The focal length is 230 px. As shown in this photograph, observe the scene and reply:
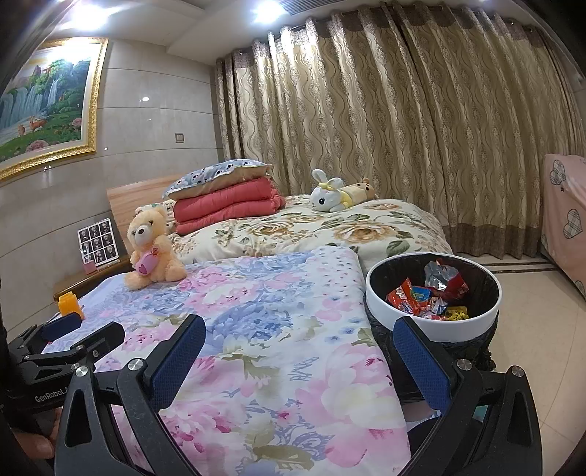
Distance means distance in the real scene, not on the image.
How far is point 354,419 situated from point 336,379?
5.1 cm

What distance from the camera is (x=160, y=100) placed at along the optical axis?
1.306 metres

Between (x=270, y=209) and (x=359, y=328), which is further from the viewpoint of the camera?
(x=270, y=209)

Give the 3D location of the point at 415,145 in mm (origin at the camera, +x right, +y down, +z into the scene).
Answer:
(842, -763, 1331)

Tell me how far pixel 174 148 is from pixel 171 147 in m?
0.036

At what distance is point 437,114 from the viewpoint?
1131mm

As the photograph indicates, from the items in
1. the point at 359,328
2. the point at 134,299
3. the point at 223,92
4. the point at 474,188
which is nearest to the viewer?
the point at 359,328

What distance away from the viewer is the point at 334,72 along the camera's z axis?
134.7cm

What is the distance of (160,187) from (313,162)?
1.179 meters

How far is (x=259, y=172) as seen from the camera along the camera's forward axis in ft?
3.484

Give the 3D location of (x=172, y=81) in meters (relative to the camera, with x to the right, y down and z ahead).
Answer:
(-1.133, -1.541, 1.360)

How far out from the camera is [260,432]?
0.140 metres

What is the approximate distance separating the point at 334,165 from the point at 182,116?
142.1 centimetres

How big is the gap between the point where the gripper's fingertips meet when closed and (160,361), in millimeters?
83

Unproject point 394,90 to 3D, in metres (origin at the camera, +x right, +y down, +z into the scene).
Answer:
(0.694, -1.153, 1.201)

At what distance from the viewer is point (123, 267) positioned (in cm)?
92.1

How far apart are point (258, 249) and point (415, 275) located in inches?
19.12

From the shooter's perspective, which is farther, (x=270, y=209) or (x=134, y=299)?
(x=270, y=209)

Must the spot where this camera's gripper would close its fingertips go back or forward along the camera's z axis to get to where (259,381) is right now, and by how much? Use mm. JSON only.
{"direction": "forward", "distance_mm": 70}

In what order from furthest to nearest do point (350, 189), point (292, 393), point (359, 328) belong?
point (350, 189) > point (359, 328) > point (292, 393)

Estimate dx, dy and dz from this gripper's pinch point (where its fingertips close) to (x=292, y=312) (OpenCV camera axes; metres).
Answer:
(-0.009, 0.052, 0.192)

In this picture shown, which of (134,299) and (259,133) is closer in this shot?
(134,299)

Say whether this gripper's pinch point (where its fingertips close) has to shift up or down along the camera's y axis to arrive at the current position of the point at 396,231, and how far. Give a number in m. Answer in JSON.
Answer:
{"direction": "up", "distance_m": 0.091}

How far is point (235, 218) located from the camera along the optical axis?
41.94 inches

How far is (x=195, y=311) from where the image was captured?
0.358 metres

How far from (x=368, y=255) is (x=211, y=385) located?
46.4cm

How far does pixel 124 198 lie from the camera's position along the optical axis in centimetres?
109.2
